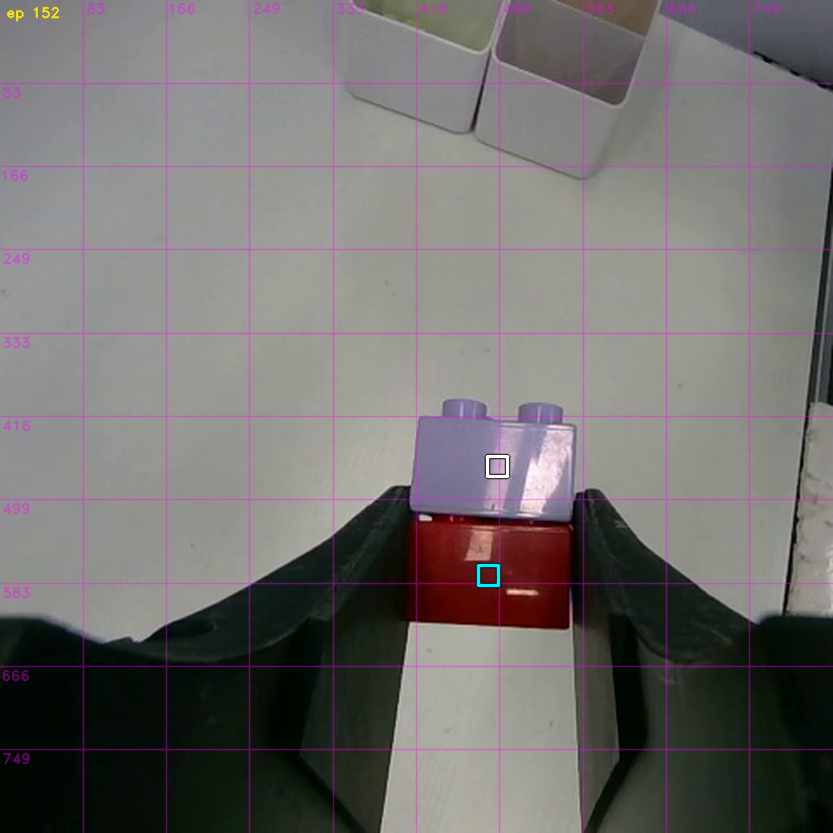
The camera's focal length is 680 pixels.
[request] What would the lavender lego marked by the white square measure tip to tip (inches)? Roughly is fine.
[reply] 1 inch
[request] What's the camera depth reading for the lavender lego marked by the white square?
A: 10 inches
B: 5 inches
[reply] B
